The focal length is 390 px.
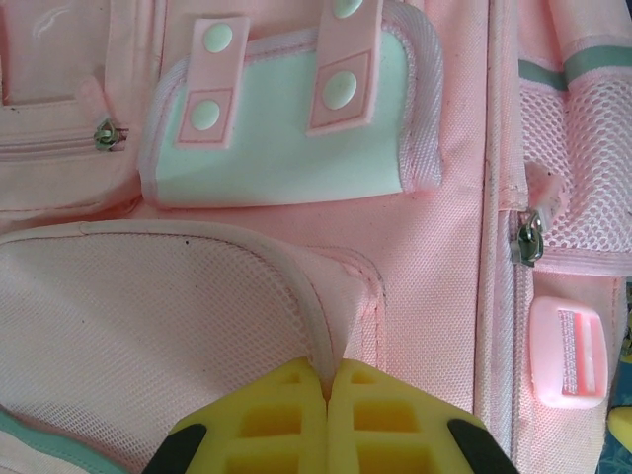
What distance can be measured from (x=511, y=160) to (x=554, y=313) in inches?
2.04

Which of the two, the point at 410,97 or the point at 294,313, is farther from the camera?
the point at 410,97

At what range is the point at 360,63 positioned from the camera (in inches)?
4.81

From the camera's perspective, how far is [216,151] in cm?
13.8

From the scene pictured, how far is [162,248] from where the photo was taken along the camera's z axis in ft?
0.336

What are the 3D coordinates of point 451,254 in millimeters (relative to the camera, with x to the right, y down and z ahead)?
(41, 5, 120)

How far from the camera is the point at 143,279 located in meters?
0.106

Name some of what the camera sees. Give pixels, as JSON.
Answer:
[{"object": "mesh pocket", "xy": [148, 315]}]

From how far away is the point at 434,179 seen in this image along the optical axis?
0.386 feet

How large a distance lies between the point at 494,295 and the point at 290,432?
0.079 m

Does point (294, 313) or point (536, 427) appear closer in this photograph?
point (294, 313)

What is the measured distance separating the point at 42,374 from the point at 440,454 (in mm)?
123

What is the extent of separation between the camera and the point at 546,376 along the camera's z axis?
0.119 metres

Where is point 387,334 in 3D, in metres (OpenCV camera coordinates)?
(0.021, 0.030, 0.119)

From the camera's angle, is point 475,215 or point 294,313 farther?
point 475,215

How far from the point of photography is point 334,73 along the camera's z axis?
12.6cm

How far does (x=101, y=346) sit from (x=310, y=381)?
7.1 cm

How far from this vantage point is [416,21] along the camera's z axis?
11.9cm
